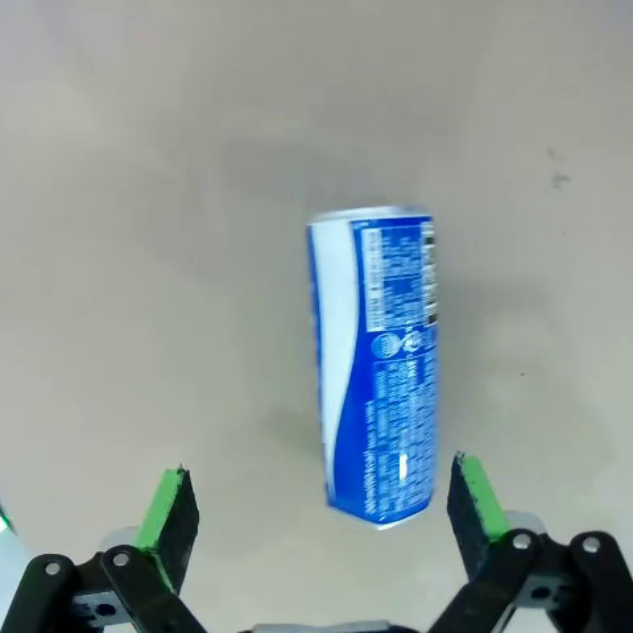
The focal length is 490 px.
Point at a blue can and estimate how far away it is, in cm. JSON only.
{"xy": [373, 269], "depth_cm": 17.8}
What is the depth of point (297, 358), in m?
0.243
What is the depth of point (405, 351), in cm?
18.6
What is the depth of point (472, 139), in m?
0.206
